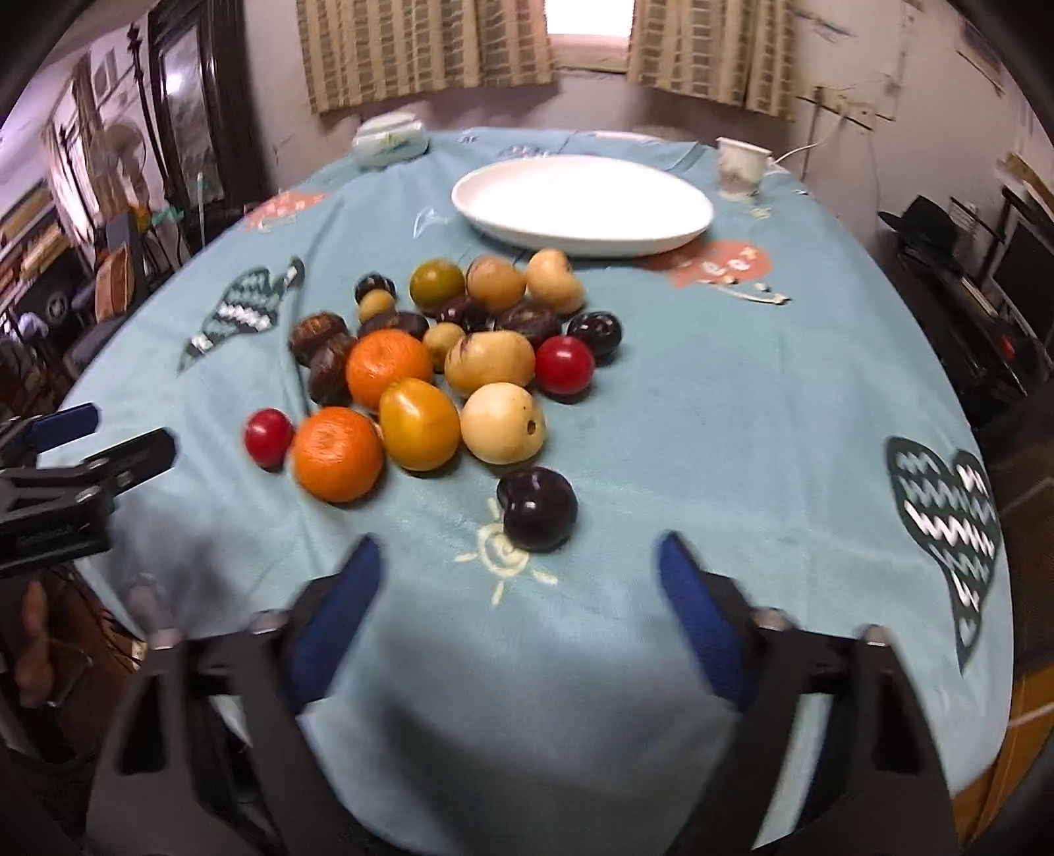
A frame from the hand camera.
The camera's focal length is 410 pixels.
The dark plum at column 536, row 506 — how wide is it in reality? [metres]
Approximately 0.030 metres.
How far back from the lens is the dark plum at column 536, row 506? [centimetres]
Roughly 15.3 centimetres from the viewpoint.
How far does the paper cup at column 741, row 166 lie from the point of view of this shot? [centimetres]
37.0 centimetres, roughly.
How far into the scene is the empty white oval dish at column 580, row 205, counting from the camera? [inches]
14.7 inches.
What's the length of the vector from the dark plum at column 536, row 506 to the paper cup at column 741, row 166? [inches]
~19.6 inches
